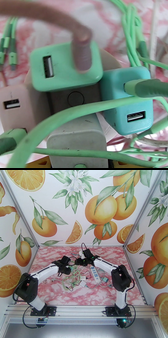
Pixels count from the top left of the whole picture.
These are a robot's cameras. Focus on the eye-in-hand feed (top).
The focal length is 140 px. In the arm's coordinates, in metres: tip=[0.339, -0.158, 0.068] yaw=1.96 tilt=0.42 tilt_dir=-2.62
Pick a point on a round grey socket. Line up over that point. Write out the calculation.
Round grey socket: pixel (75, 98)
Spot straight below the gripper: (74, 157)
Offset right in the image ≈ 0.000 m
Offset up in the image ≈ 0.039 m
Image right, in the arm's axes = (cos(yaw), sin(yaw)) = (cos(1.96), sin(1.96)) = (-0.379, 0.925)
Image up, in the arm's axes = (-sin(yaw), cos(yaw)) = (-0.925, -0.379)
Move = offset right × image right + offset up × image up = 0.000 × (-0.379, 0.925) + 0.039 × (-0.925, -0.379) = (-0.036, -0.015) m
Target = tip + move = (0.339, -0.158) + (-0.036, -0.015) = (0.303, -0.173) m
Length of the move = √((-0.036)² + (-0.015)²) = 0.039 m
Lined up to begin with (within 0.02 m)? 0.039 ≥ 0.02, so no
